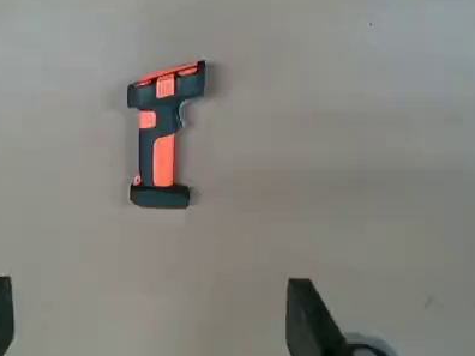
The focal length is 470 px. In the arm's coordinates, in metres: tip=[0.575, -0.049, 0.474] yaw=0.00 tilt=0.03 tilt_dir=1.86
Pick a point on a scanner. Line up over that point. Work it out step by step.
Scanner: at (162, 132)
Spot straight below the gripper: (179, 137)
Error right in the image ~ -0.021 m
Error up in the image ~ 0.011 m
Image right, in the arm's axes = (cos(yaw), sin(yaw)) = (cos(0.00), sin(0.00)) = (1.000, 0.000)
Image up, in the arm's axes = (-sin(yaw), cos(yaw)) = (0.000, 1.000)
Move = error right * image right + error up * image up = -0.021 * (1.000, 0.000) + 0.011 * (0.000, 1.000) = (-0.021, 0.011) m
Goal = tip + move = (0.575, -0.049) + (-0.021, 0.011) = (0.554, -0.038) m
Length of the move = sqrt((-0.021)**2 + 0.011**2) = 0.024 m
Lined up before moving (within 0.02 m)? 0.024 >= 0.02, so no
